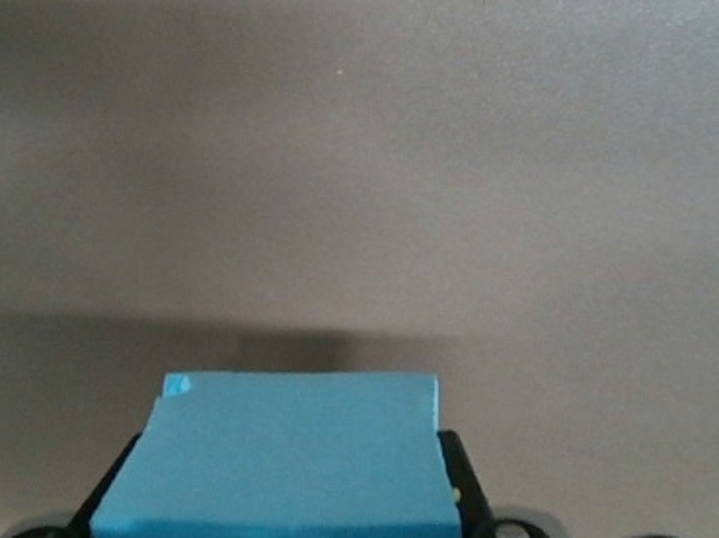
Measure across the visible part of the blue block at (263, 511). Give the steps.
Real span ≈ 5.8 cm
Opposite edges: (96, 511), (456, 511)
Span in the image = 456 − 96 = 360 px
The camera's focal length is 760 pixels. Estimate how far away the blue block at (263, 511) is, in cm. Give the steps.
Depth = focal length × real span / span in the image = 760 × 5.8 / 360 = 12.2 cm
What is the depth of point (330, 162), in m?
0.187
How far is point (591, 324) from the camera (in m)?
0.197
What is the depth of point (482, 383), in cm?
20.2
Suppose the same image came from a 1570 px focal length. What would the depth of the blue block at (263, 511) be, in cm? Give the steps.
Depth = focal length × real span / span in the image = 1570 × 5.8 / 360 = 25.3 cm
